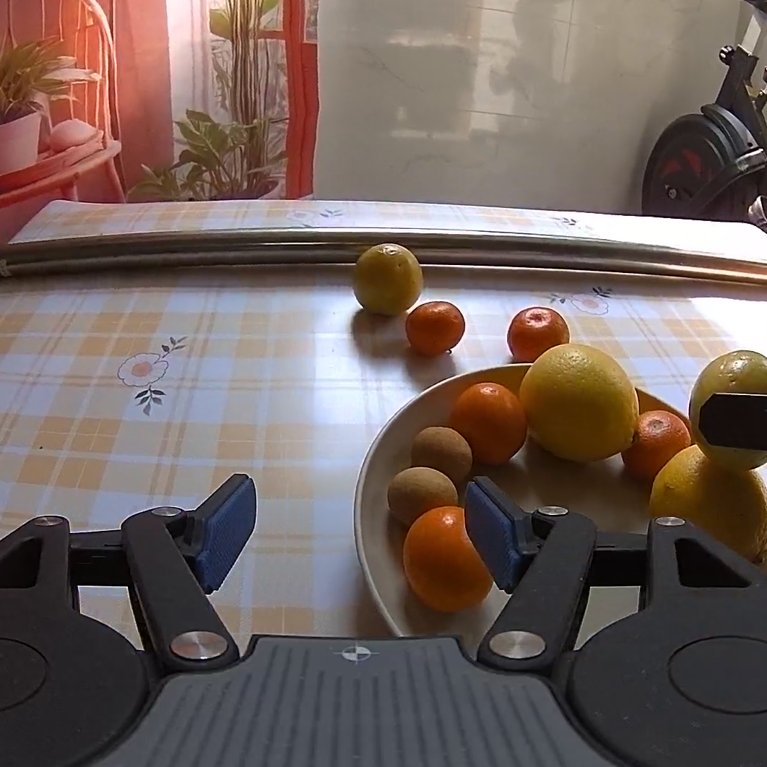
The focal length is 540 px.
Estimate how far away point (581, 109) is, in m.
1.352
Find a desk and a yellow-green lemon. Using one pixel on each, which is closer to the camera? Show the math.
Desk: pixel (115, 391), depth ≈ 28.9 cm
Yellow-green lemon: pixel (388, 276), depth ≈ 33.4 cm
Compare the depths: 28.9 < 33.4
Answer: desk
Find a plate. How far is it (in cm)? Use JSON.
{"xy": [368, 521], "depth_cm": 20.7}
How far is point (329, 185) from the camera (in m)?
1.458
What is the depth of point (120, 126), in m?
0.816
